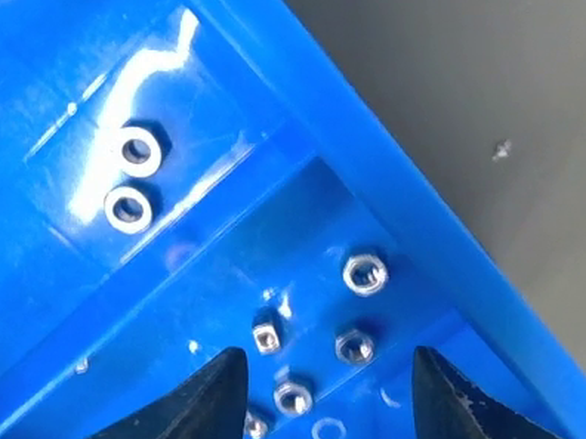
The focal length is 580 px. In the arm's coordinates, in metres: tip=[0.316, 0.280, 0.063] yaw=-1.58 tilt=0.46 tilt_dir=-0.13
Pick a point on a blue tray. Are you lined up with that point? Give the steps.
Blue tray: pixel (28, 39)
Going straight down, the gripper lands at: (322, 283)
Error right in the picture: about -0.080 m
Error up in the picture: about 0.075 m
Picture right, in the arm's axes = (cos(yaw), sin(yaw)) = (cos(-1.58), sin(-1.58)) = (-0.009, -1.000)
Picture up, in the arm's axes = (-sin(yaw), cos(yaw)) = (1.000, -0.009)
Move = error right * picture right + error up * picture up = -0.080 * (-0.009, -1.000) + 0.075 * (1.000, -0.009) = (0.076, 0.079) m
New position = tip + move = (0.316, 0.280) + (0.076, 0.079) = (0.392, 0.359) m
Distance to move = sqrt(0.076^2 + 0.079^2) = 0.110 m
Lined up (within 0.02 m)? 0.110 >= 0.02, so no
